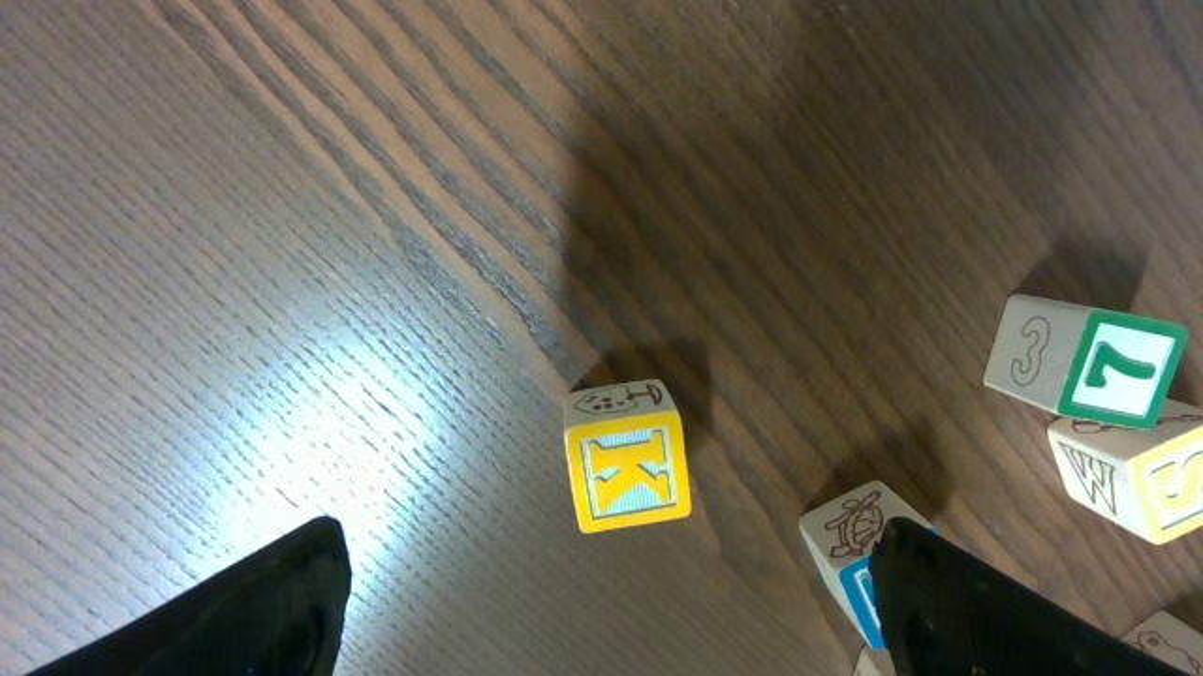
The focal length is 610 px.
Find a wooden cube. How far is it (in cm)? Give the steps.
Position in the image: (624, 438)
Endpoints: (615, 386), (636, 523)
Apparent size = √((636 − 615)² + (523 − 386)²) = 139 px
Actual size ≈ 3.7 cm
Distance = focal length × actual size / apparent size = 610 × 3.7 / 139 = 16.2 cm
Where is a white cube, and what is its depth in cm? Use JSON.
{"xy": [841, 526], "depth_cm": 18.3}
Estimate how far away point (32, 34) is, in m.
0.152
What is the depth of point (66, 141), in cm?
15.8
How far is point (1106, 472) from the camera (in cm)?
17.6
